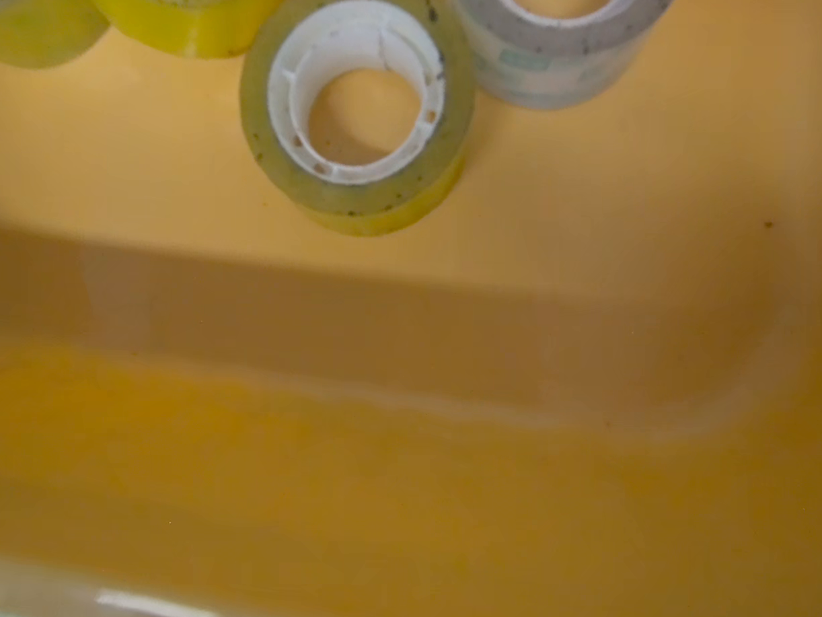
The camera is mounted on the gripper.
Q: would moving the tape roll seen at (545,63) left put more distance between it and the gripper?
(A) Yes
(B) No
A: B
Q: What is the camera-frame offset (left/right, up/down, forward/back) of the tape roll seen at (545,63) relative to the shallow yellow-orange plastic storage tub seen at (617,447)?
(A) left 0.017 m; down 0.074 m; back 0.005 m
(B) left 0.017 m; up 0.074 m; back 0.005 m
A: B
